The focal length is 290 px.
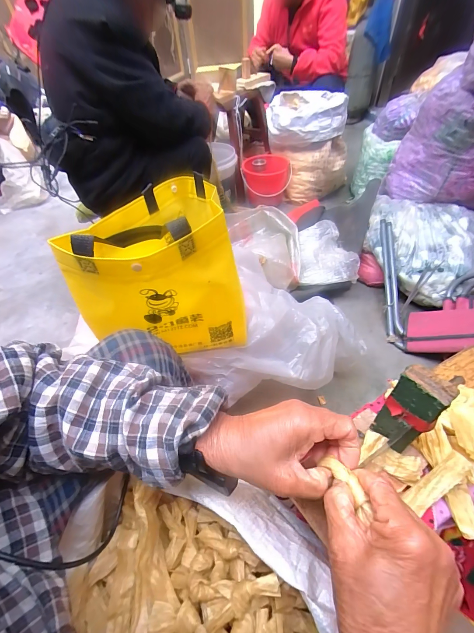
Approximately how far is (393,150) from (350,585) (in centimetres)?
144.8

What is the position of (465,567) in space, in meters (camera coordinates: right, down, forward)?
(0.366, 0.403, 0.461)

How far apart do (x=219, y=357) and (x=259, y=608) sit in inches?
12.07

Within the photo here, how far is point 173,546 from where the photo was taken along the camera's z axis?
33.3cm

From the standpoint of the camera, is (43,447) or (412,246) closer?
(43,447)

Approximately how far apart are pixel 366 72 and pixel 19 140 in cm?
243.3

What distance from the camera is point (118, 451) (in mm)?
240

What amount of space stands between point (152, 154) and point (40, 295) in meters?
0.695

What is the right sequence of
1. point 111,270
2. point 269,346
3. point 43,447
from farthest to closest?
point 269,346 → point 111,270 → point 43,447

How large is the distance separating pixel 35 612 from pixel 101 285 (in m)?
0.305

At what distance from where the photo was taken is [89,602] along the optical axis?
1.022ft

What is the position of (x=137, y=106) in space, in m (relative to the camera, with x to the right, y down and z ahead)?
(-0.270, -0.567, 0.776)

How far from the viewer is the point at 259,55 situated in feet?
4.308

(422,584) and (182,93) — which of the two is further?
(182,93)

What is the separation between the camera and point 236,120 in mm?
1313

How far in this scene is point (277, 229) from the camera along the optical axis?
100.8 cm

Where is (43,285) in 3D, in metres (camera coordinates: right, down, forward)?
(-0.767, -0.124, 1.142)

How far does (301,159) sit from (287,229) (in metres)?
0.582

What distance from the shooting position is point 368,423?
0.334 meters

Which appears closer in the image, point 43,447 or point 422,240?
point 43,447

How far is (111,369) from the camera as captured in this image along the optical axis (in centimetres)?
28.2

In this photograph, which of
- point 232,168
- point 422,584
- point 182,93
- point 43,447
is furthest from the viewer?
point 232,168

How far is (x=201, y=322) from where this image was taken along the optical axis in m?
0.452
